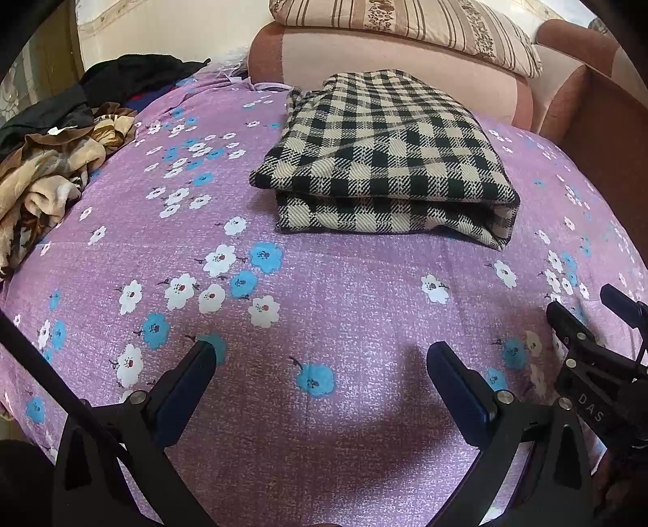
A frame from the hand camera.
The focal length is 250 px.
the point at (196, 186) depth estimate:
21.9 centimetres.
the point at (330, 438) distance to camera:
9.8 centimetres.
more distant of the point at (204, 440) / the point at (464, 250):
The point at (464, 250).
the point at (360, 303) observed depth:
14.4 centimetres.
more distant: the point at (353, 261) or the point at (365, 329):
The point at (353, 261).
